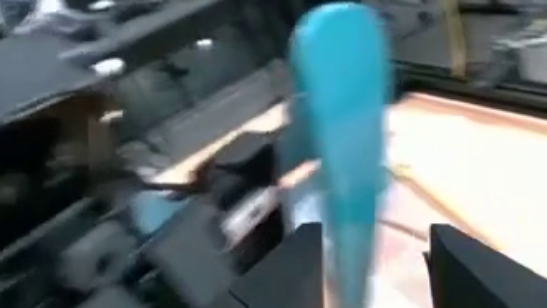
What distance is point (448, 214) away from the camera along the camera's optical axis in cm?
37.4

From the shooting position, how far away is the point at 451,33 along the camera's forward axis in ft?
9.927

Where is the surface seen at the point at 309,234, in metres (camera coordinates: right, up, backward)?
(0.007, -0.014, -0.097)

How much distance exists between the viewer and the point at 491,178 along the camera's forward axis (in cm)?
42.3

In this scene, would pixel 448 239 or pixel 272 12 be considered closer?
pixel 448 239

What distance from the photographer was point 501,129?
1.567 feet

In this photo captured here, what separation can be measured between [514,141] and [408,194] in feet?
0.455

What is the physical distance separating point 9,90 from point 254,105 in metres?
3.084

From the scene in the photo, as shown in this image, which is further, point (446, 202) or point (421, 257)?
point (446, 202)

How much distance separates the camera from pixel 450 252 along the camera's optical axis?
0.088 metres

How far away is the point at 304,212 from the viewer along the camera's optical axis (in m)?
0.346

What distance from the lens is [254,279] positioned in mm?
79

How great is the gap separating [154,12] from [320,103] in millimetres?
913

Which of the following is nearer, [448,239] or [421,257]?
[448,239]

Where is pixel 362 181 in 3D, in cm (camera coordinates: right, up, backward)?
(1.7, -0.5, -9.8)

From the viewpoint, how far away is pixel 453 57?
107.34 inches

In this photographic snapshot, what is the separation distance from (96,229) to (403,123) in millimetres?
440

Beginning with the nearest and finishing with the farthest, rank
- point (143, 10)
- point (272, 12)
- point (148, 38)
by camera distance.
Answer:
1. point (148, 38)
2. point (143, 10)
3. point (272, 12)

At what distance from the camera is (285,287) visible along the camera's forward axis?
0.247ft

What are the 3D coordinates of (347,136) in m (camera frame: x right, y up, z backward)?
(0.013, 0.003, -0.094)

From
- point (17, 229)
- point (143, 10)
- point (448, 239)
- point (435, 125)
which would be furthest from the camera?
point (143, 10)

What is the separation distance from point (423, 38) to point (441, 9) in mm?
391

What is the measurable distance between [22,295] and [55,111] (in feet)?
0.167
